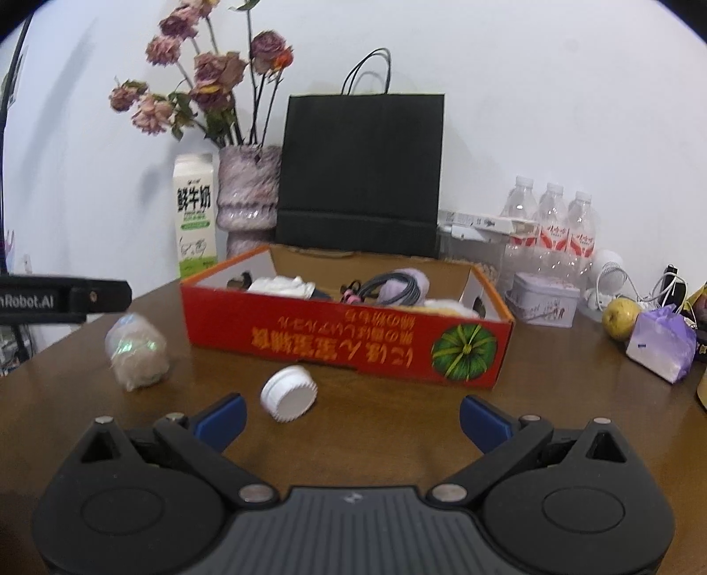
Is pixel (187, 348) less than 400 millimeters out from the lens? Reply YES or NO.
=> YES
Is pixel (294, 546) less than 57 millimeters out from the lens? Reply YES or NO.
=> YES
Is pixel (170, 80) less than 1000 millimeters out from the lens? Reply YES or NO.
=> YES
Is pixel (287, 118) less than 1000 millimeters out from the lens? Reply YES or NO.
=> YES
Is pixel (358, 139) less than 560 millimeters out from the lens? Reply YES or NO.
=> YES
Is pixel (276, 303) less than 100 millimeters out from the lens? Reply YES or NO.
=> NO
